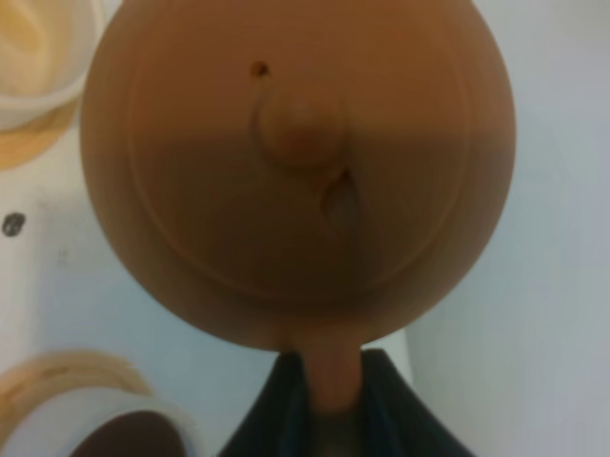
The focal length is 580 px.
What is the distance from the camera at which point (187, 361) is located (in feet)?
0.793

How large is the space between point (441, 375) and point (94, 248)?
0.225 metres

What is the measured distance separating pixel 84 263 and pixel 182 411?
0.241 ft

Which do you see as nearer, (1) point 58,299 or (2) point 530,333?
(1) point 58,299

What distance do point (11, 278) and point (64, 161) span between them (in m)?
0.045

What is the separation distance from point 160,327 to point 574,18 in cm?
22.8

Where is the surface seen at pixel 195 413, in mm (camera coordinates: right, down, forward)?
(-46, 77, 243)

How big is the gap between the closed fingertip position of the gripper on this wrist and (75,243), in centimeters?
12.7

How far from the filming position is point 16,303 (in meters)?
0.195

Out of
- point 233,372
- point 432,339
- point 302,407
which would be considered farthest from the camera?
point 432,339

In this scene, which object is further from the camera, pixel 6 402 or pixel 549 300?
pixel 549 300

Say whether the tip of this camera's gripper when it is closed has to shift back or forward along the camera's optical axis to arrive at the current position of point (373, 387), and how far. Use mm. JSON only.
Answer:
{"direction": "back", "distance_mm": 23}

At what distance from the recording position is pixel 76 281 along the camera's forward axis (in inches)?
8.24

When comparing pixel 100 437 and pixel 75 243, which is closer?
pixel 100 437

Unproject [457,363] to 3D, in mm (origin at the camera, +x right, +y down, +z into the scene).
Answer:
(88, 79, 345)

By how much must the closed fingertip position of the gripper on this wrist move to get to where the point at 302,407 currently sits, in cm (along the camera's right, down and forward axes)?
(-0.3, -0.1, -2.5)

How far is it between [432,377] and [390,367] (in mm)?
267

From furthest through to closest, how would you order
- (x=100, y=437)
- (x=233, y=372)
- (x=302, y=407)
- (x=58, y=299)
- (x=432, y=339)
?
(x=432, y=339), (x=233, y=372), (x=58, y=299), (x=100, y=437), (x=302, y=407)

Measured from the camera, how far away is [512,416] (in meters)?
0.330

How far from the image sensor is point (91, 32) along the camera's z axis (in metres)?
0.184

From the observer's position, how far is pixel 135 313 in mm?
225

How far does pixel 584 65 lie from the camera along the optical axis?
0.269 meters

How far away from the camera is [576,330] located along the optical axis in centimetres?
29.3

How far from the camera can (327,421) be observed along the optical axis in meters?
0.100

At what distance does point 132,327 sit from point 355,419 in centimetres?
14.4

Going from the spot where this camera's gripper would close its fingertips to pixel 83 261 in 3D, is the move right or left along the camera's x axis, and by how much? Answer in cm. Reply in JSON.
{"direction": "left", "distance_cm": 8.3}

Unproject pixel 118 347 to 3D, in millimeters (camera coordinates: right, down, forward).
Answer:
(-70, 44, 217)
